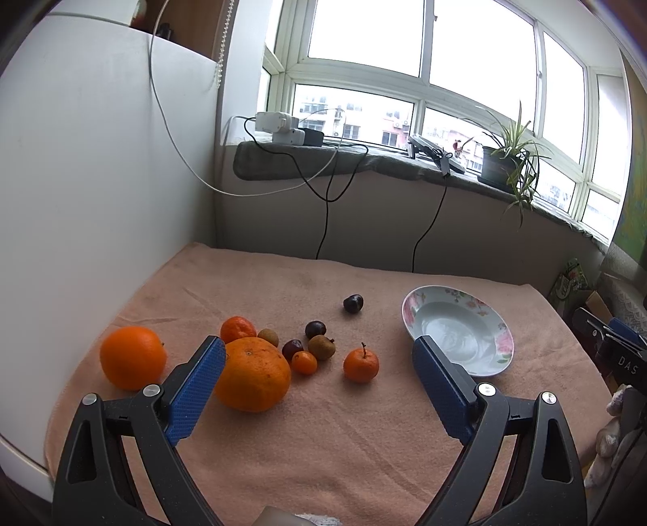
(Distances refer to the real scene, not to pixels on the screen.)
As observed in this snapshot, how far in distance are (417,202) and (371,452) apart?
51.4 centimetres

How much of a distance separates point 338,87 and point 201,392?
53.89 inches

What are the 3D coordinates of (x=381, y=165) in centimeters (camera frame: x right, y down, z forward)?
(13.8, -22.6, 50.0)

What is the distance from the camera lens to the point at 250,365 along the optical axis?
188mm

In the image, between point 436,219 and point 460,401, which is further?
point 436,219

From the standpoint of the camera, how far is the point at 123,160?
0.724ft

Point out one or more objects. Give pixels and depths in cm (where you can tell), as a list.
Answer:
- mandarin (239, 329): 25.4 cm
- pink towel (323, 444): 17.8 cm
- white panel (81, 202)
- tiny kumquat (303, 361): 24.2 cm
- empty floral plate (459, 329): 32.2 cm
- stem (364, 348)

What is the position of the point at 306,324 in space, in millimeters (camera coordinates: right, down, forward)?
(-15, 71, 314)

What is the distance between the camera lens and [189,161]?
39.9cm

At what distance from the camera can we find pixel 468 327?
0.323m

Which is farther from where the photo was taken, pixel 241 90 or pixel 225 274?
pixel 241 90

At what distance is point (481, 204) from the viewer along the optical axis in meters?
0.527

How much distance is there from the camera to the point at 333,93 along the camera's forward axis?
3.494 feet

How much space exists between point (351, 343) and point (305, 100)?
126.4 centimetres

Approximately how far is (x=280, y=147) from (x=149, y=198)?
0.303 meters

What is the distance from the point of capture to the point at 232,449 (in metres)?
0.161

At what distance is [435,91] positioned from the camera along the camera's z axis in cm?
96.4

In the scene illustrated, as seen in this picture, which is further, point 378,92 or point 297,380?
point 378,92
